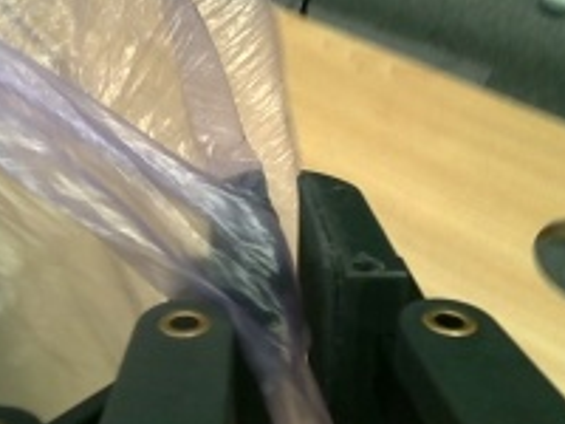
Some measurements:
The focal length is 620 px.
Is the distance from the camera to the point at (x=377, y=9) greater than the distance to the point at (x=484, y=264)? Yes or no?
yes
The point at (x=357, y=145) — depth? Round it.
34 cm
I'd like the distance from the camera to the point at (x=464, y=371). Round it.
6 cm
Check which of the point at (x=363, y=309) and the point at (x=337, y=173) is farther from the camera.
the point at (x=337, y=173)
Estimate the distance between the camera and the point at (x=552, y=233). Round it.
32 cm
